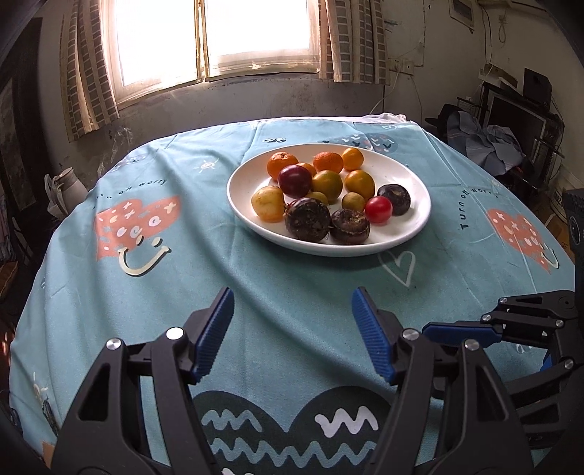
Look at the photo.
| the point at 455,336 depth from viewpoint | 111 mm |
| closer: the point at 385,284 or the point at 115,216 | the point at 385,284 |
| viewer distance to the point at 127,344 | 139 mm |
